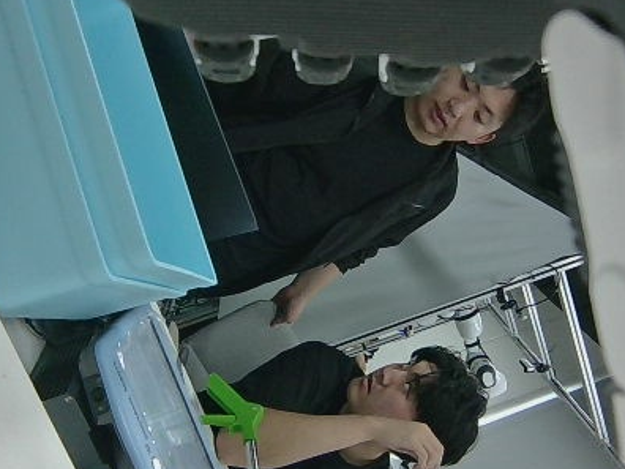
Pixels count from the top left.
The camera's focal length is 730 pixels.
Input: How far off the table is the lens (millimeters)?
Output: 239 millimetres
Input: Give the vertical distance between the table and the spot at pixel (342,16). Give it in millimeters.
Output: 250 millimetres
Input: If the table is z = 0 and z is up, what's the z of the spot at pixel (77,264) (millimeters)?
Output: 68 millimetres
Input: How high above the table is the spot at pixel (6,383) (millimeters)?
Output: 0 millimetres
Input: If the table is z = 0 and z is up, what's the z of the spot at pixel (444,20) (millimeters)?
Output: 262 millimetres
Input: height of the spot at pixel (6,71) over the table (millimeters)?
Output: 60 millimetres
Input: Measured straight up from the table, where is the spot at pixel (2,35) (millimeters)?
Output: 65 millimetres
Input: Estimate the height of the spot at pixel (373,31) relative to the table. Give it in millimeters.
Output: 254 millimetres
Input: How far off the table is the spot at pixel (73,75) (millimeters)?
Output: 105 millimetres
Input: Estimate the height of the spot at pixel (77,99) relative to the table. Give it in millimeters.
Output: 103 millimetres
